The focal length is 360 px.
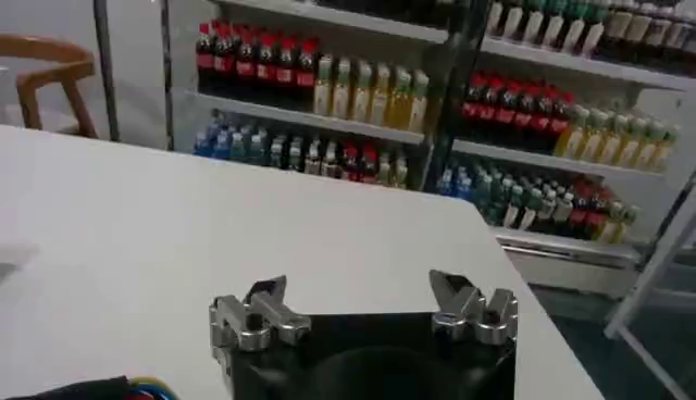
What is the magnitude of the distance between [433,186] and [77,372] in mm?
1212

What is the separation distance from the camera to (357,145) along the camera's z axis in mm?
1483

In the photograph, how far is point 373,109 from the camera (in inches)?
52.38

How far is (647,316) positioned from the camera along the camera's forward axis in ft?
5.524

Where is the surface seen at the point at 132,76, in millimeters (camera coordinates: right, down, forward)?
(-1134, -671, 1837)

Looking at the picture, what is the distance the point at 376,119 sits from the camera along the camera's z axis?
1.343m

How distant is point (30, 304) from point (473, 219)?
590 millimetres

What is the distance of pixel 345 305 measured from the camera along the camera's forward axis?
385mm

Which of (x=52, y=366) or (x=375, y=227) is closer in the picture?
(x=52, y=366)

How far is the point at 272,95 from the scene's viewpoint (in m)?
1.354

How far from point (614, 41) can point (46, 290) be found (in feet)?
5.397

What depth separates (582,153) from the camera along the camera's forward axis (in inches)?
54.92

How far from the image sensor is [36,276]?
13.65 inches

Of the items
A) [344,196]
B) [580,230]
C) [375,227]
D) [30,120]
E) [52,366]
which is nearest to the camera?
[52,366]

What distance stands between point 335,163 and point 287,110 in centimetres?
27.5

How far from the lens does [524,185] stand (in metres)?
1.505

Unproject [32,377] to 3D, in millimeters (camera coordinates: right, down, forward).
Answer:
(-235, 125, 262)

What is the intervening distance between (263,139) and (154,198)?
0.955 meters

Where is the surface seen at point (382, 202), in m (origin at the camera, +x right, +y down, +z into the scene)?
(0.052, -0.007, 0.623)

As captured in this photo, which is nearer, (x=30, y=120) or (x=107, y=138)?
(x=30, y=120)

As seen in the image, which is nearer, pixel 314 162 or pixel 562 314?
pixel 314 162

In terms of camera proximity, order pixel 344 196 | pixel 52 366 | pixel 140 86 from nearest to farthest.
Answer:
pixel 52 366
pixel 344 196
pixel 140 86

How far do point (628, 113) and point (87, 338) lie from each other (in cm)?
181.7
